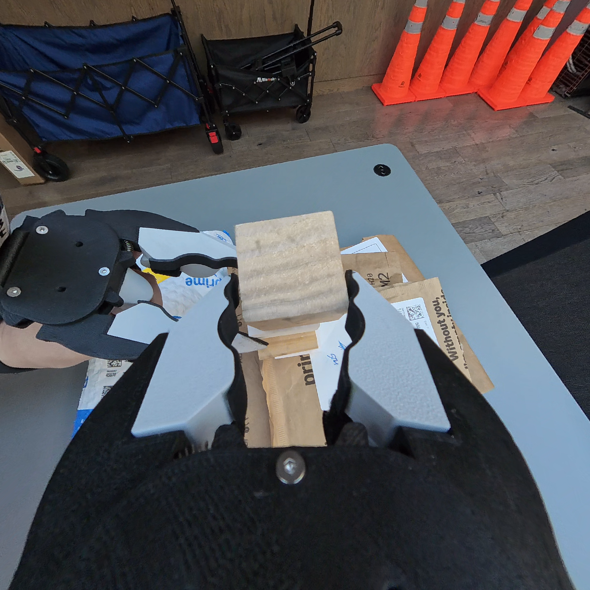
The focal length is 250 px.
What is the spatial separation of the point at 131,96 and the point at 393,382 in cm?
201.7

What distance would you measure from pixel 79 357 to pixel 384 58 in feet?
9.55

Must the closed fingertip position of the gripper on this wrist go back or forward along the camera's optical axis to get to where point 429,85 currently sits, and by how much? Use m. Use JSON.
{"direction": "forward", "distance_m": 1.958}

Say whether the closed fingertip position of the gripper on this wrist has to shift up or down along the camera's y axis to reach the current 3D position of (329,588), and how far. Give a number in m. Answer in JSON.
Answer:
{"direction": "down", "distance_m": 0.057}

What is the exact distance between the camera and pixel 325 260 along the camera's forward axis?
120 millimetres

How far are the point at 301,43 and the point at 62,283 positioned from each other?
2.26m

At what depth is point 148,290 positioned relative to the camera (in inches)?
7.78

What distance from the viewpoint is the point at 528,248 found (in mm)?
486

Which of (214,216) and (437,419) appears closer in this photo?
(437,419)

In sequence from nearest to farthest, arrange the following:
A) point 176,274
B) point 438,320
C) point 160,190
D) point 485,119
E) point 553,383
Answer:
point 176,274 → point 438,320 → point 553,383 → point 160,190 → point 485,119

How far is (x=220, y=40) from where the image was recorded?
65.99 inches

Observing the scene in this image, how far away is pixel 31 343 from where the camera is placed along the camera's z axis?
16.0cm

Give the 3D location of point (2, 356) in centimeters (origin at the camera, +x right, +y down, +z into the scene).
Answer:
(-19.4, 4.1, 16.4)

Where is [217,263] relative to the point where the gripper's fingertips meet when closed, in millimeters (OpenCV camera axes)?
(-58, -11, 37)

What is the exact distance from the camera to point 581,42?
6.658ft

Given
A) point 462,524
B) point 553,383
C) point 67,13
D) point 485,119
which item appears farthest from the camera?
point 485,119

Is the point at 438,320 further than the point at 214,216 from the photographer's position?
No

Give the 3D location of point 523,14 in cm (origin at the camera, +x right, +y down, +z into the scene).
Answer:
(174.4, -214.4, 189.2)

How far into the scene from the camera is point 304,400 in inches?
11.19

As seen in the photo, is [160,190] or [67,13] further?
[67,13]

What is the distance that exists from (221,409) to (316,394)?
23.5 cm

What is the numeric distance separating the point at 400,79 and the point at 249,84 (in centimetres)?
127.3

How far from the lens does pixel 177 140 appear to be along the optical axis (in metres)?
1.87

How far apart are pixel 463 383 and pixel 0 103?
7.525 feet

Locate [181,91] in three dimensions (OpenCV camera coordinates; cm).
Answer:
(-66.3, -119.3, 144.9)

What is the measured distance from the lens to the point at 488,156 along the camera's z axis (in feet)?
6.13

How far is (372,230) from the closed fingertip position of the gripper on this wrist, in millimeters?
334
